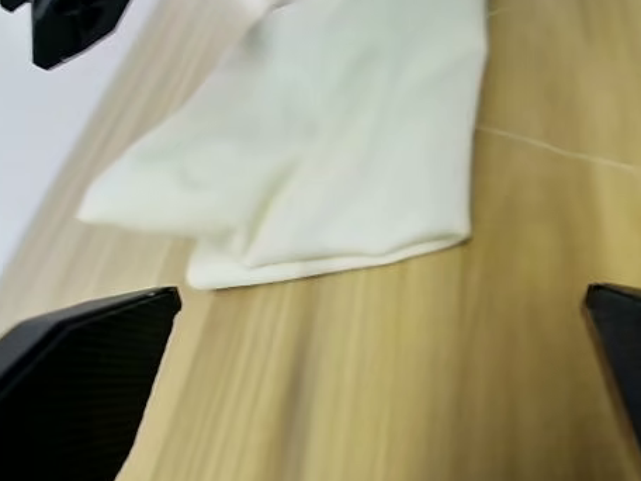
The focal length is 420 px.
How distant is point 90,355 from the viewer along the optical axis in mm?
73

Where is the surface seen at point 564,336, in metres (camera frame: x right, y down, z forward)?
(0.063, 0.025, 0.103)

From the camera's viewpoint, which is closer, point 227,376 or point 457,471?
point 457,471

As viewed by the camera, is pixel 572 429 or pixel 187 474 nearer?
pixel 572 429

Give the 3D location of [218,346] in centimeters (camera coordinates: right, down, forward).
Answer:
(-4.5, 4.7, 19.6)

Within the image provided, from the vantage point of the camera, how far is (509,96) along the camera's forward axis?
5.90 inches

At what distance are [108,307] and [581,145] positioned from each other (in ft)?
0.43

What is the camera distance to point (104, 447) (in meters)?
0.08

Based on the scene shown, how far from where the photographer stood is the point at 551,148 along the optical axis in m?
0.13

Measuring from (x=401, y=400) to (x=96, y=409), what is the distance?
81 millimetres

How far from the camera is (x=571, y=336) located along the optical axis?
0.10 m

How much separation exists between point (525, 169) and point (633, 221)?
0.04 m

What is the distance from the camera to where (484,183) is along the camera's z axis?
0.14 metres

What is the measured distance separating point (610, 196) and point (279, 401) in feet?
0.42

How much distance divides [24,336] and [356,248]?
10.4cm

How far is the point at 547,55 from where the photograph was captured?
148 mm

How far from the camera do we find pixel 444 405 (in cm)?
11.5

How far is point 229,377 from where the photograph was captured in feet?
0.59

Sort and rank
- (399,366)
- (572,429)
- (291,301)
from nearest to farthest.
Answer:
(572,429) → (399,366) → (291,301)

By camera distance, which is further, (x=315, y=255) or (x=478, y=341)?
(x=315, y=255)

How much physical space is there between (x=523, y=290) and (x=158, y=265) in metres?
0.21

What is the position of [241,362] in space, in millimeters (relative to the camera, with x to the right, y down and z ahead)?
(-32, 50, 181)

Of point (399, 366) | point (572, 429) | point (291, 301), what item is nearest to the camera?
point (572, 429)
